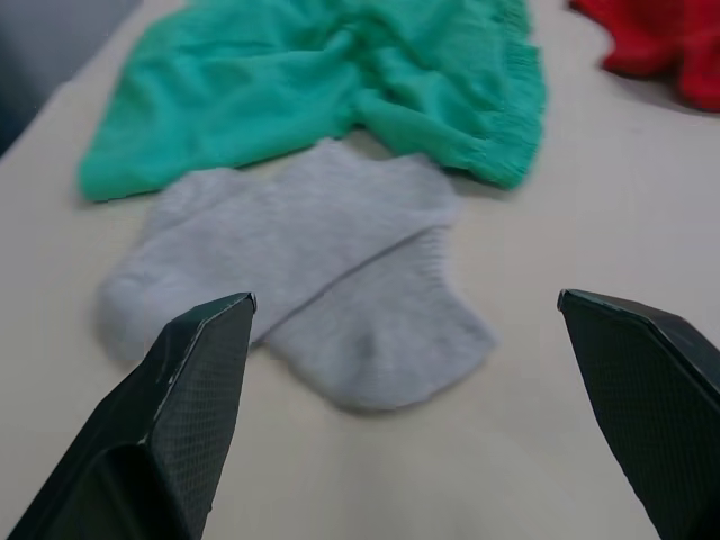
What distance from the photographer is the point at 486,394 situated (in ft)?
0.535

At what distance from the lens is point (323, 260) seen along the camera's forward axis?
20.0 cm

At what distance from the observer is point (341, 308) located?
185 millimetres

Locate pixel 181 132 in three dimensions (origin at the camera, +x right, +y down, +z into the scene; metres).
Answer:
(-0.108, -0.083, 0.266)

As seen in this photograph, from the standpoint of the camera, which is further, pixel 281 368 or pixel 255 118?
pixel 255 118

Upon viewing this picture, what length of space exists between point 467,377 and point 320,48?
0.255 metres

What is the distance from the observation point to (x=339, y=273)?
0.641ft

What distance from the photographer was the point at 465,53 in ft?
0.846

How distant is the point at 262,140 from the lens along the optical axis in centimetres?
26.2

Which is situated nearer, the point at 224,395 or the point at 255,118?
the point at 224,395

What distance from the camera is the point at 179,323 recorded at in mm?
75

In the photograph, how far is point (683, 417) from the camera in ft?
0.202

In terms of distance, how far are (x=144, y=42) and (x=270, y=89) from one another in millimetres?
88

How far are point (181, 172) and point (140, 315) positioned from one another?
10.5 centimetres

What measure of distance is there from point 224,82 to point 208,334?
0.806 ft

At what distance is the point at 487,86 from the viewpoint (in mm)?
247

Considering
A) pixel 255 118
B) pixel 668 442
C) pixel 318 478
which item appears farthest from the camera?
pixel 255 118

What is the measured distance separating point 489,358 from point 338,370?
60 mm

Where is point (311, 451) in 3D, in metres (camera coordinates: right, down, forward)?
(-0.017, 0.063, 0.151)

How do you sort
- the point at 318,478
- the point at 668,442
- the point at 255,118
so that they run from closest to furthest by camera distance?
the point at 668,442 < the point at 318,478 < the point at 255,118

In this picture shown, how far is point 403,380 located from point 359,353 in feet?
0.065

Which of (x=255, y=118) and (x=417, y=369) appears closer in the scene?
(x=417, y=369)

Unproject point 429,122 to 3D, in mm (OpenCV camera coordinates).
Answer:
(37, -80, 240)
